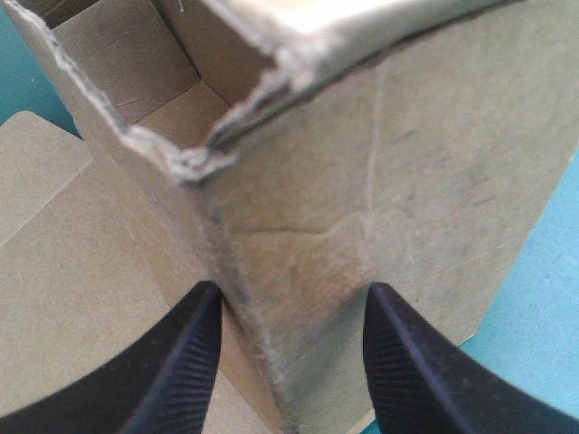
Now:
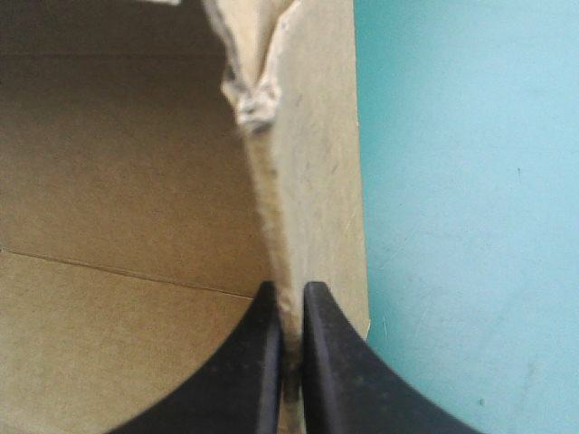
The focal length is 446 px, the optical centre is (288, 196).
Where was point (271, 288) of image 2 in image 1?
on the gripper
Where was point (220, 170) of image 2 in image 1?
out of view
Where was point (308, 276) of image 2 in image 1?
moved
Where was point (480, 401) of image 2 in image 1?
out of view
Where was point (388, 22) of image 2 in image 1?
out of view
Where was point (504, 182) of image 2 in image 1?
out of view
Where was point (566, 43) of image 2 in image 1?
out of view
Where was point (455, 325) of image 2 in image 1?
out of view
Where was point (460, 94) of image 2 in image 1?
out of view
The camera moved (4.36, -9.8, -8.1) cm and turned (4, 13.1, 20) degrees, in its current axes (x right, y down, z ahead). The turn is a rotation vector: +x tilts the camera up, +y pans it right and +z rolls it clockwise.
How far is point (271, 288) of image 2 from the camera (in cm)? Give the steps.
In image 1: it moves with the camera, so can't triangulate
Depth ≈ 11.1 cm
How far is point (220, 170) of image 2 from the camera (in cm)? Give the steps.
In image 1: out of view, so can't triangulate
Depth ≈ 20.3 cm
